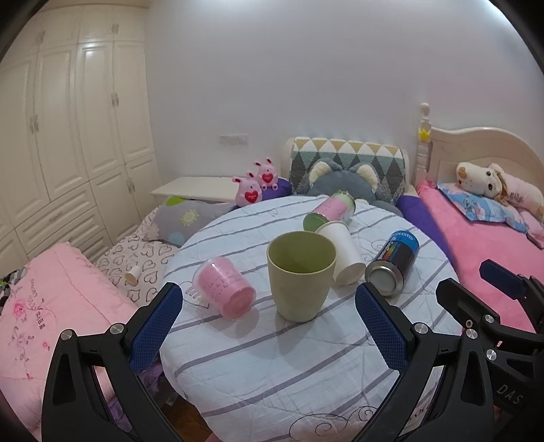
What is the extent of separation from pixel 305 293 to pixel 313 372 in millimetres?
93

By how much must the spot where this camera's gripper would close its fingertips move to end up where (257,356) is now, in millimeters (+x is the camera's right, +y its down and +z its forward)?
(-11, 117, 74)

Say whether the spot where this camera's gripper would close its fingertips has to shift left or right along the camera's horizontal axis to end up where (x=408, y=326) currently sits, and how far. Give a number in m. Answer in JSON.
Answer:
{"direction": "right", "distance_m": 0.059}

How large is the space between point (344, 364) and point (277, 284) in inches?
4.87

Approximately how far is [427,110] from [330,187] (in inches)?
30.75

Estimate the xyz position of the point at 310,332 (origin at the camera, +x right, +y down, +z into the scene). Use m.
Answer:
(0.054, 0.134, 0.230)

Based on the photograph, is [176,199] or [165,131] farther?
[165,131]

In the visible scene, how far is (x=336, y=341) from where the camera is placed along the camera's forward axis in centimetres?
21.3

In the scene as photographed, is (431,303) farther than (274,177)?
No

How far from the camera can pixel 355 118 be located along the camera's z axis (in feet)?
3.39

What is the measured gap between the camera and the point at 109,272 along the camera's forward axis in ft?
3.06

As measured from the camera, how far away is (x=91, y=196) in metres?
1.23

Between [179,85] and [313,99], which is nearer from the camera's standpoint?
[313,99]

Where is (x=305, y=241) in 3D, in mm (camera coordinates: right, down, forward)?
(47, 21, 251)

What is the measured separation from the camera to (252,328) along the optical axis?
24.0cm

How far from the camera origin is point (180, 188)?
147.1 centimetres

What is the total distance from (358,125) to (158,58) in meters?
1.75

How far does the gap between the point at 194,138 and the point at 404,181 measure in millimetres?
1515

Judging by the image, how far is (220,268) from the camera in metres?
0.27

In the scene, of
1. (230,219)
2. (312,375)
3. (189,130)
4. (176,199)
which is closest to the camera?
(312,375)

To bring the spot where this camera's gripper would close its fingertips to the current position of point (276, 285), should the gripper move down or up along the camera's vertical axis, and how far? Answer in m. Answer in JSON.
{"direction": "down", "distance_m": 0.032}

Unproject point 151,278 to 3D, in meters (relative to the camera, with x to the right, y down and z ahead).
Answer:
(-0.574, 0.274, 0.904)

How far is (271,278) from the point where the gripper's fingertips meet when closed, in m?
0.09

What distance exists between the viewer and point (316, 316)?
0.828 feet

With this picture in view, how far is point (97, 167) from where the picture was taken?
47.98 inches

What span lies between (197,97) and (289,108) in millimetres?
731

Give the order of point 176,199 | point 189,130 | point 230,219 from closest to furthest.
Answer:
point 230,219, point 176,199, point 189,130
